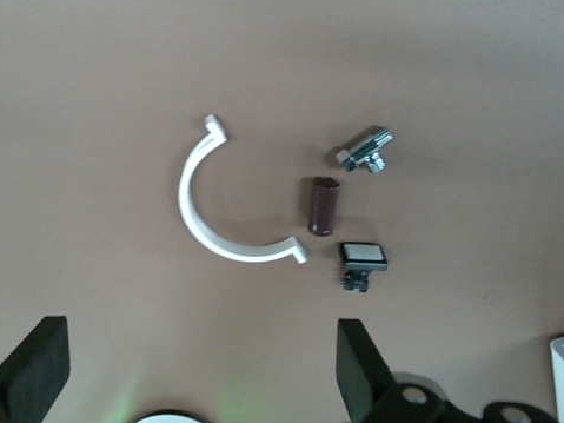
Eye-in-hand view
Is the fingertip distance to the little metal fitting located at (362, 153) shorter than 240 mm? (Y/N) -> N
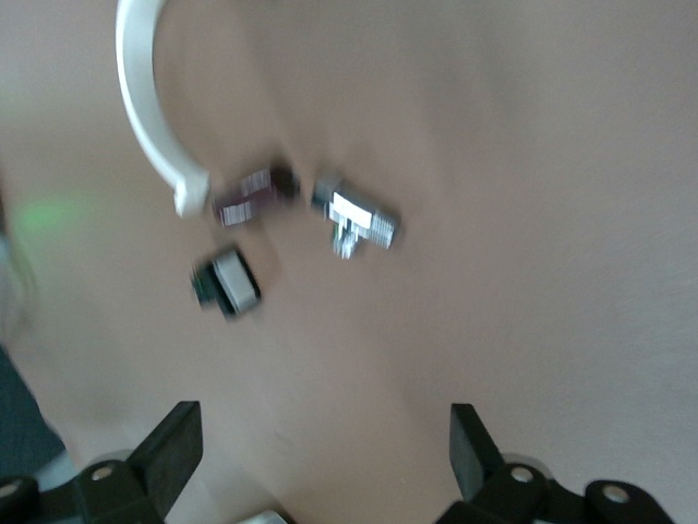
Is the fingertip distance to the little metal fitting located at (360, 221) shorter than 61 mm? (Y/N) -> N
